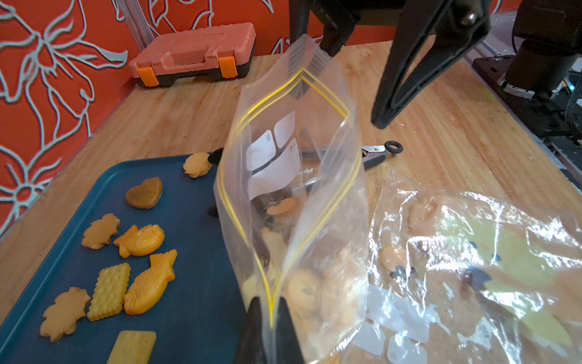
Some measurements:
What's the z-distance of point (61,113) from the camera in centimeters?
Around 42.6 centimeters

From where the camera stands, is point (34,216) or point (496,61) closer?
Point (34,216)

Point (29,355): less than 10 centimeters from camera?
Nope

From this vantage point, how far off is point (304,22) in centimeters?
Around 15.6 centimeters

